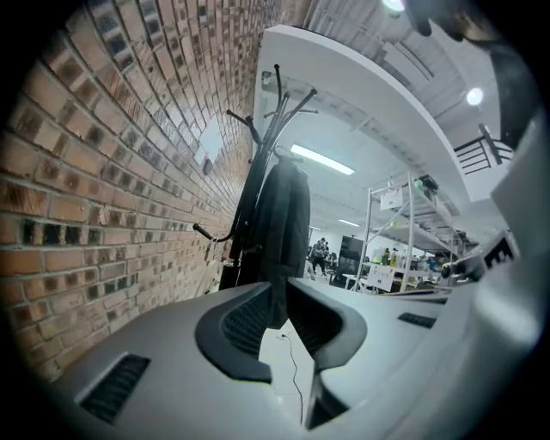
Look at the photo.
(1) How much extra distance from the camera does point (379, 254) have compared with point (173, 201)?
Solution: 67 cm.
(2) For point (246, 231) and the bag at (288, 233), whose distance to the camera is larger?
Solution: Point (246, 231).
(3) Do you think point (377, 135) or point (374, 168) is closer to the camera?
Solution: Point (377, 135).
